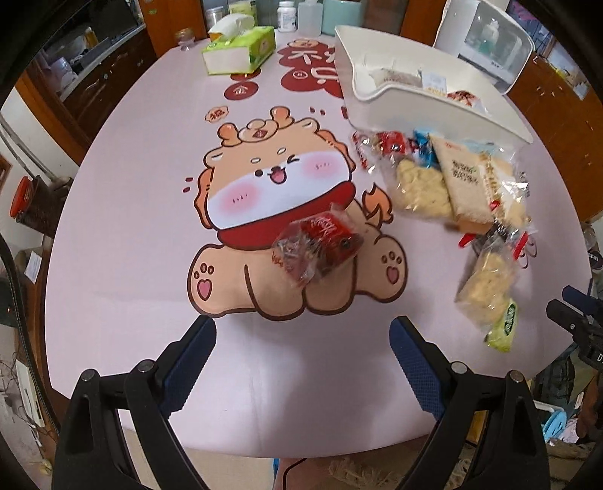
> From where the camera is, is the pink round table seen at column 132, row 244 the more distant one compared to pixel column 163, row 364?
Yep.
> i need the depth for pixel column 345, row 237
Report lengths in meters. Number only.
0.179
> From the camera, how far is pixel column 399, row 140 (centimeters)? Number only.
21.9
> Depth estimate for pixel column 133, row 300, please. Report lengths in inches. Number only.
7.5
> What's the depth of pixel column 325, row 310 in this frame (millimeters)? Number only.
193
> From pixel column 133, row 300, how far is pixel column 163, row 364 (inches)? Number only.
6.7
